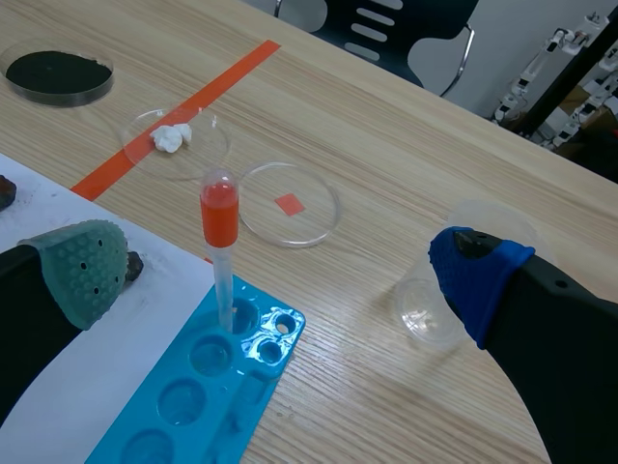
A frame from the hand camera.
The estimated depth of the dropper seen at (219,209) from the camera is 11.9 centimeters.
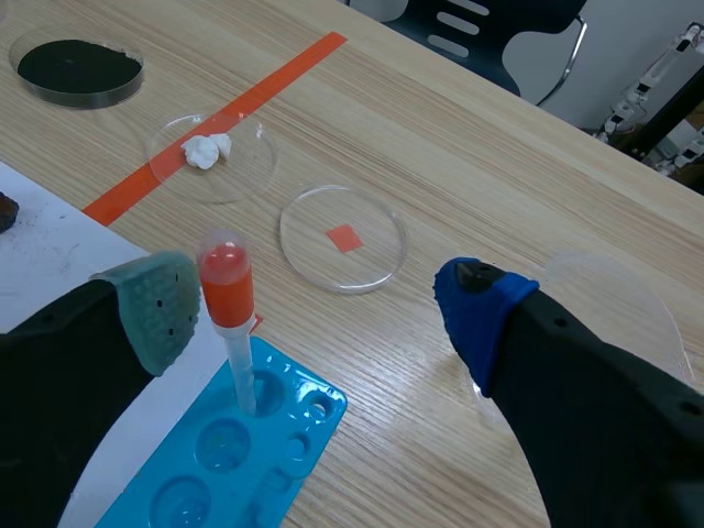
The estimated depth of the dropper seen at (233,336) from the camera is 11.8 centimeters.
